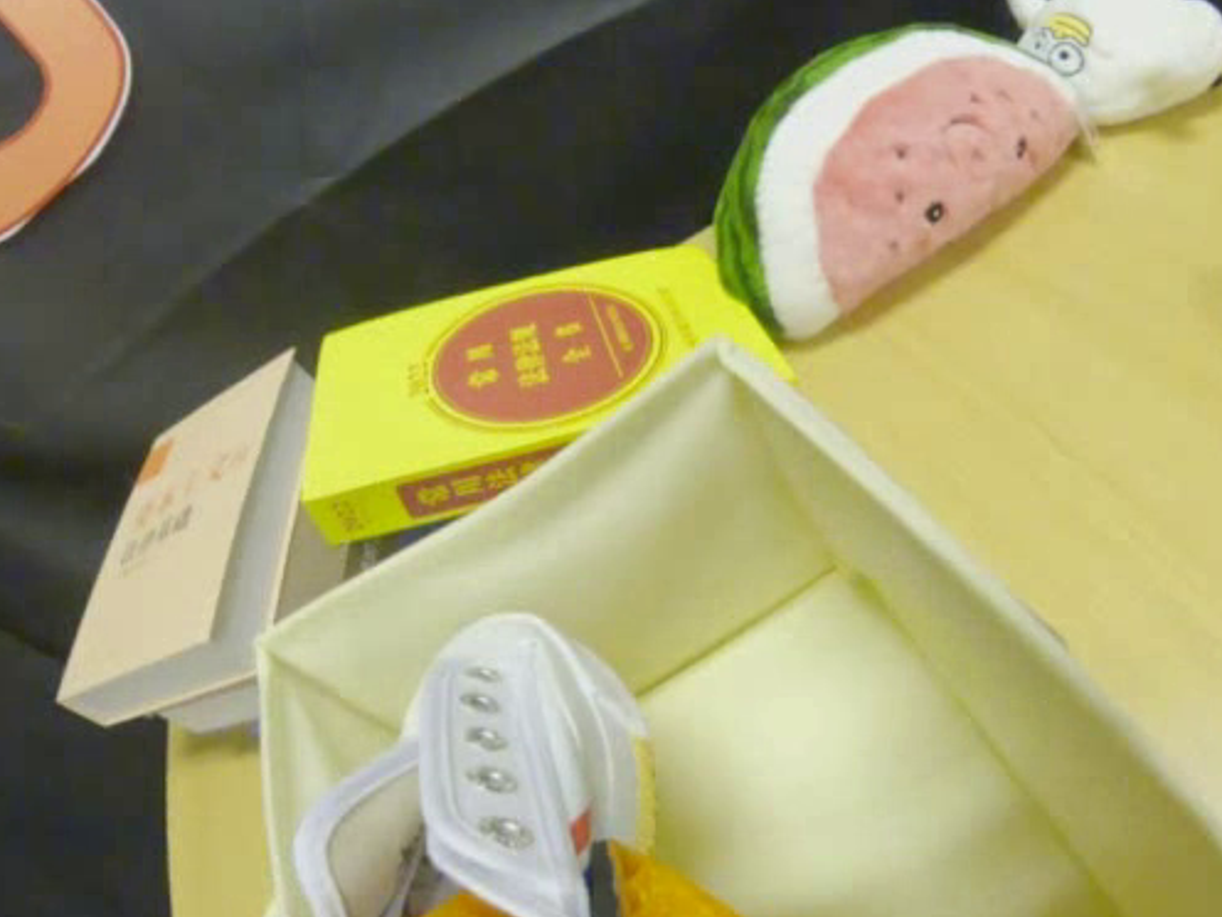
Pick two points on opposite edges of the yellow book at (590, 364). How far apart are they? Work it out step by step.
Actual size ≈ 26.5 cm
Edge pixels: (309, 448), (755, 316)
Size in the image = √((755 − 309)² + (448 − 316)²) = 465 px
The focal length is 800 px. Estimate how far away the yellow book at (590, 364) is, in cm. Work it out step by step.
Depth = focal length × actual size / size in the image = 800 × 26.5 / 465 = 45.6 cm
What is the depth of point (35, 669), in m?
0.701
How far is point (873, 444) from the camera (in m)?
0.387
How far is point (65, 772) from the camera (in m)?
0.674
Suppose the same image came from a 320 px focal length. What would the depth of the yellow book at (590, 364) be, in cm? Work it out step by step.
Depth = focal length × actual size / size in the image = 320 × 26.5 / 465 = 18.2 cm
